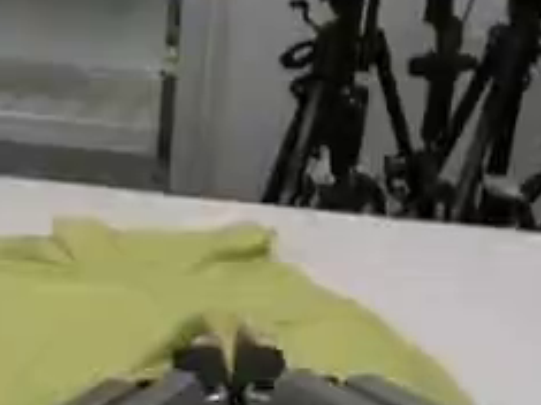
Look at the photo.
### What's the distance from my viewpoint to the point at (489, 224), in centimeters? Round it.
125 cm.

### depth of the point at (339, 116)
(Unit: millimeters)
1064 mm.

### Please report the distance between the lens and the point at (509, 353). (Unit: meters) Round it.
0.42 m.

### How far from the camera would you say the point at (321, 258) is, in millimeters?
517 mm.

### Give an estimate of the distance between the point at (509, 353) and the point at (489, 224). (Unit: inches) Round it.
34 in.

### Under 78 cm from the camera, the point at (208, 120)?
No.

